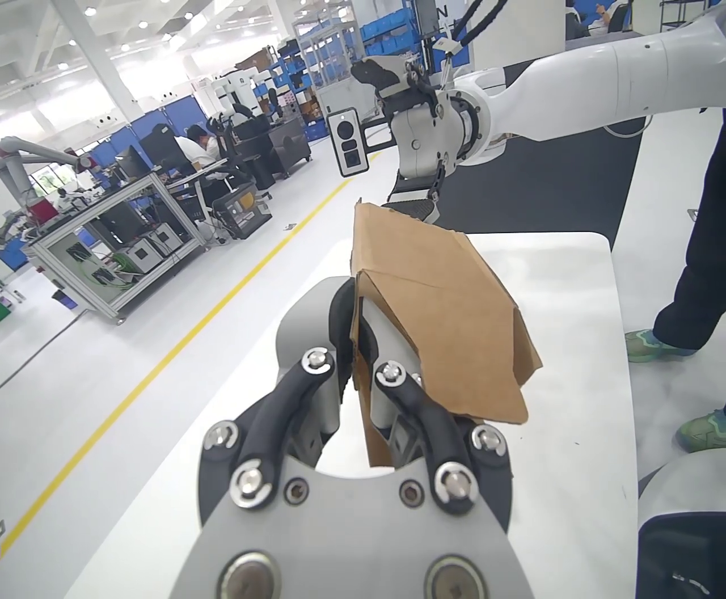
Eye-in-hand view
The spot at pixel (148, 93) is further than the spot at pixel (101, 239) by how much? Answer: 8.5 ft
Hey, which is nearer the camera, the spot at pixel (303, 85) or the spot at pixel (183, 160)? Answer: the spot at pixel (183, 160)
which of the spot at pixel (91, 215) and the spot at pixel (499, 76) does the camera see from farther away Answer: the spot at pixel (91, 215)
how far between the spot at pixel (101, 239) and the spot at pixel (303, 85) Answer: 20.7 ft
